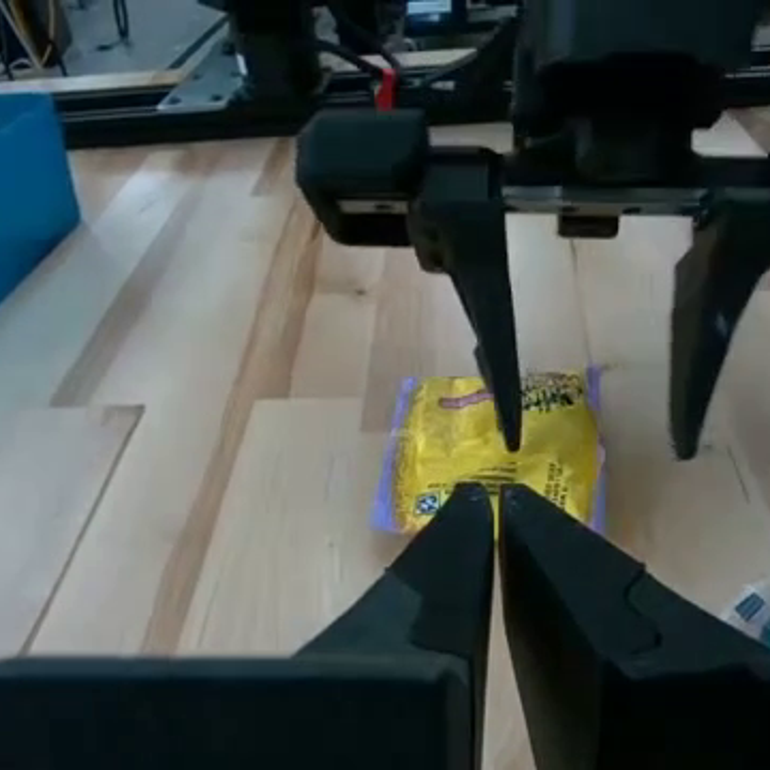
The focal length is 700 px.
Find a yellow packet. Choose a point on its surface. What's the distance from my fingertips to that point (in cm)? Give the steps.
Where the fingertips would meet: at (496, 512), depth ~ 11.0 cm
Yellow packet: at (448, 450), depth ~ 22.5 cm
Ahead = object depth - fingertip depth = 22.5 - 11.0 = 11.5 cm
Right of the fingertips ~ -0.5 cm
Down from the fingertips ~ 0.0 cm
Straight-line distance = sqrt(ahead**2 + right**2 + down**2) = sqrt(11.5**2 + (-0.5)**2 + 0.0**2) = 11.5 cm
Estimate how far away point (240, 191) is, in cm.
42.2
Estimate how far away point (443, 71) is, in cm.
47.1
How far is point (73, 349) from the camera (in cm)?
30.8
